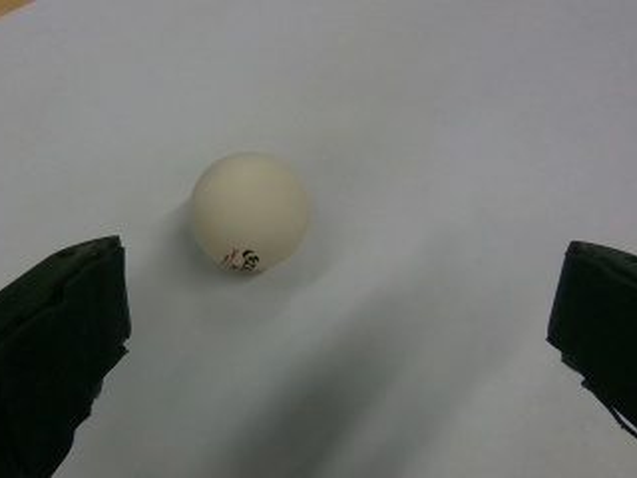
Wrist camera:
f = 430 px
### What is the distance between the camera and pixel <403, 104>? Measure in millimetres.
Roughly 199 mm.

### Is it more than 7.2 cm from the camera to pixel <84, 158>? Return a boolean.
True

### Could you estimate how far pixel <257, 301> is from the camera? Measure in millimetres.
Roughly 154 mm.

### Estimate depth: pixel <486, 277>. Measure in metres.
Roughly 0.165 m.

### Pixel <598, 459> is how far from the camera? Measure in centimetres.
Roughly 14.1 cm.

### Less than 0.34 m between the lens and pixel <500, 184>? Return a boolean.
True

